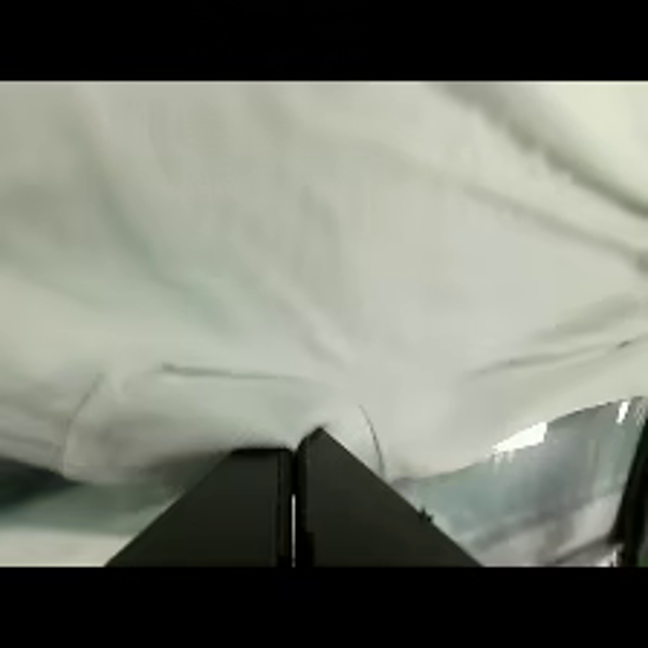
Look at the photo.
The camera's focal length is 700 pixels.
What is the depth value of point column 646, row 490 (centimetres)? 70.9 centimetres
